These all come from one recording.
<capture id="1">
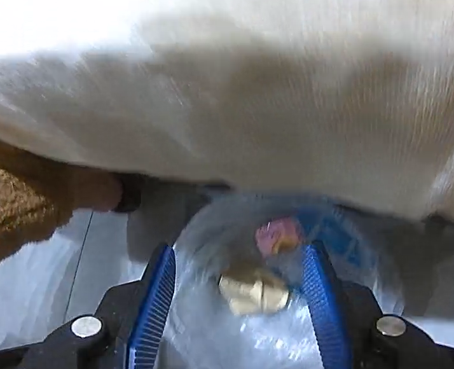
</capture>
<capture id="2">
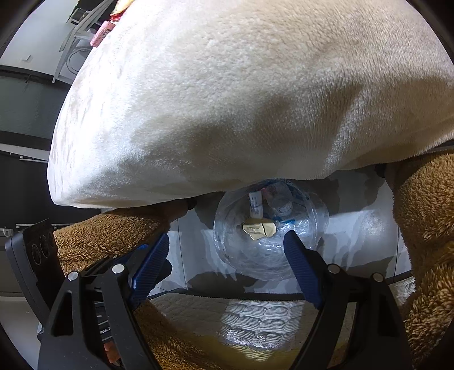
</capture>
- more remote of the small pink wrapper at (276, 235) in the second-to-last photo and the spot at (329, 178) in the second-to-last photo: The small pink wrapper at (276, 235) in the second-to-last photo
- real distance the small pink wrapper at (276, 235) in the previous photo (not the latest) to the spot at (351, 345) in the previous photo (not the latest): 45 centimetres
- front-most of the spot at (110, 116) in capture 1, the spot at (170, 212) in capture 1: The spot at (110, 116) in capture 1
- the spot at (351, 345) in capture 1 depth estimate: 8 centimetres
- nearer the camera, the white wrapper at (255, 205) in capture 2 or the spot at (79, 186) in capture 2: The spot at (79, 186) in capture 2
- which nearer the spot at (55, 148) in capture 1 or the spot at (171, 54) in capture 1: The spot at (171, 54) in capture 1
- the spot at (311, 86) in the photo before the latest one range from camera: 14 centimetres
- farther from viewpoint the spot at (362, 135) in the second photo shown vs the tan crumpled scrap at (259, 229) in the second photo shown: The tan crumpled scrap at (259, 229) in the second photo shown
